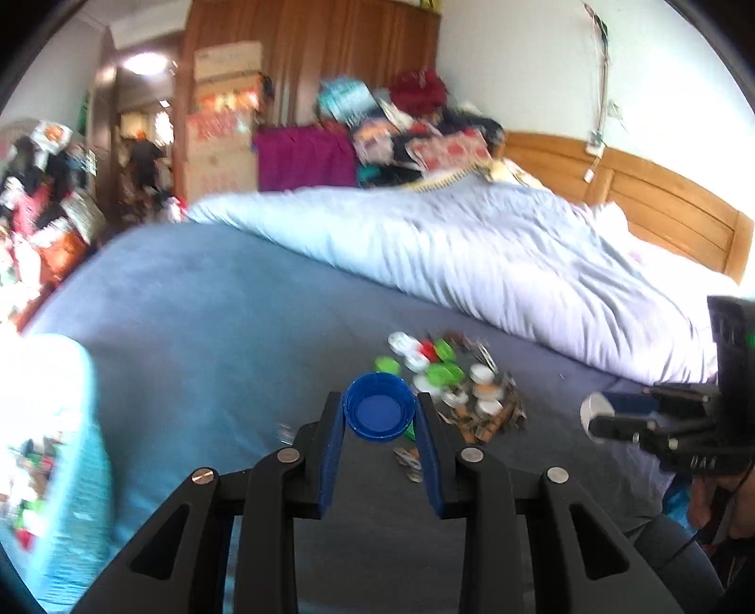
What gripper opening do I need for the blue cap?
28 mm
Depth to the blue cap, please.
112 mm
